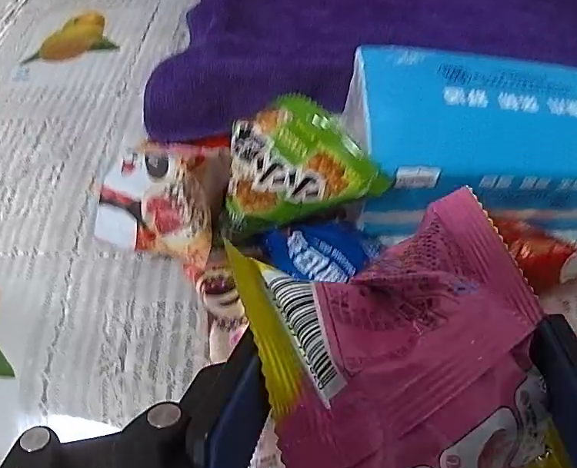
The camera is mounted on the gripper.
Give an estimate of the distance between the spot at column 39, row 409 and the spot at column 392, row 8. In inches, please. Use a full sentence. The spot at column 39, row 409 and the spot at column 392, row 8 are 14.1 inches apart.
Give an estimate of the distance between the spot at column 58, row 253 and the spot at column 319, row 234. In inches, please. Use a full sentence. The spot at column 58, row 253 and the spot at column 319, row 234 are 5.4 inches apart.
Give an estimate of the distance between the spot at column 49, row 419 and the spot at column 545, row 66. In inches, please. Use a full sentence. The spot at column 49, row 419 and the spot at column 545, row 66 are 12.1 inches apart.
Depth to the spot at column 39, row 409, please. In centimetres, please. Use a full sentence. From where the picture was taken, the spot at column 39, row 409 is about 18.2 centimetres away.
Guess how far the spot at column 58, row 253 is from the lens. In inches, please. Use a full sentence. From the viewpoint of this photo, the spot at column 58, row 253 is 9.0 inches away.
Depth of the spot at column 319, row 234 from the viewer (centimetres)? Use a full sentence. From the lens, the spot at column 319, row 234 is about 21.0 centimetres away.
